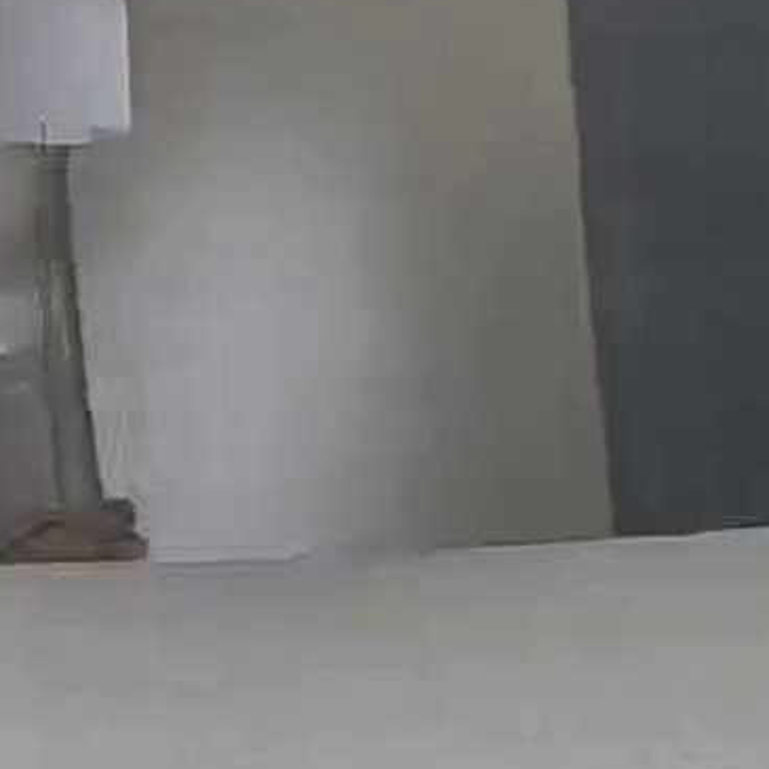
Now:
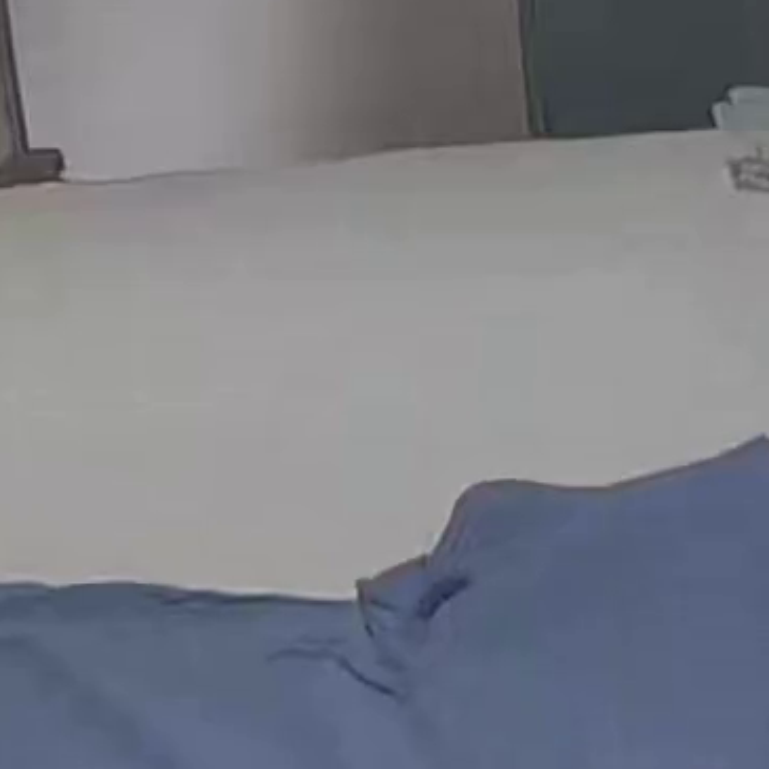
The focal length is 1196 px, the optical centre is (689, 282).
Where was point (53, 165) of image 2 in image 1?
[125, 524]
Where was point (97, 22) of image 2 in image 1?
[170, 352]
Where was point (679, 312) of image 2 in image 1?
out of view
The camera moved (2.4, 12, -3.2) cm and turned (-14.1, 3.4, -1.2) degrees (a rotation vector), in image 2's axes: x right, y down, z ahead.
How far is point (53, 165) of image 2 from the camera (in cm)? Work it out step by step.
Same point in image 1: (125, 524)
Lens distortion: too large to triangulate
Estimated depth ≈ 202.0 cm
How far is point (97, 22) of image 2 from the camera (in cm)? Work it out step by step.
Same point in image 1: (170, 352)
Lens distortion: too large to triangulate
Estimated depth ≈ 280.8 cm
